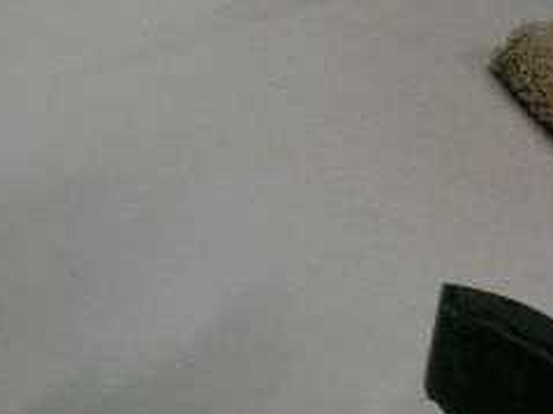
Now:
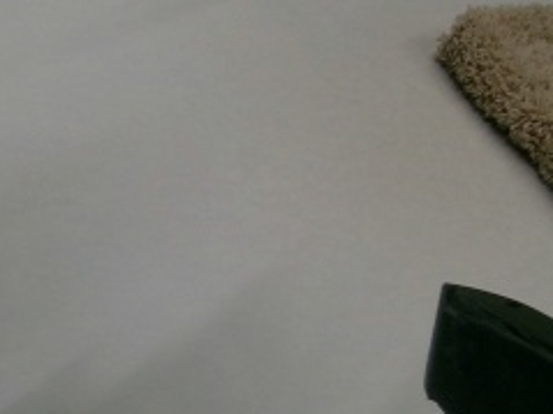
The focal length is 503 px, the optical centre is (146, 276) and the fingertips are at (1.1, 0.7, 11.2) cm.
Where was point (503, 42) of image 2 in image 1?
out of view
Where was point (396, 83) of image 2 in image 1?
[454, 90]
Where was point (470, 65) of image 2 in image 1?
[526, 74]
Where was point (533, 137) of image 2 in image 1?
out of view
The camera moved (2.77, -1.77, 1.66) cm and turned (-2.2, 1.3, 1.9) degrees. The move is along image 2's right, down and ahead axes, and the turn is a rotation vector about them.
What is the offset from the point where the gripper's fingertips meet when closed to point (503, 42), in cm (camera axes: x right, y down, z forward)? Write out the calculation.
In image 1: out of view, so can't triangulate
Depth by eye ~ 21.1 cm
Right of the camera ~ 15.2 cm
Down from the camera ~ -10.0 cm
Offset = (right, down, depth) - fingertips = (15.2, -10.0, 21.1) - (1.1, 0.7, 11.2) = (14.1, -10.7, 9.9) cm
Would closing now pinch that exact spot? no
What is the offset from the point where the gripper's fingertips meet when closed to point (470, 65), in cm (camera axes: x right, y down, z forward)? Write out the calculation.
In image 1: (526, 74)
Lens distortion: small
Without the rotation = (526, 74) rotated by (2.2, -1.3, -1.9) degrees = (507, 42)
Shift in x = 507 - 470 = 37 px
Pixels from centre = 507 - 146 = 361 px
Depth = (focal length * move right - pixels from centre * move ahead) / shift = (503 * 2.77 - 361 * 1.66) / 37 = (1393.31 - 599.26) / 37 = 794.05 / 37 = 21.5 cm
Right of the camera ~ 14.1 cm
Down from the camera ~ -9.1 cm
Offset = (right, down, depth) - fingertips = (14.1, -9.1, 21.5) - (1.1, 0.7, 11.2) = (13.0, -9.8, 10.3) cm
Would closing now pinch that exact spot? no
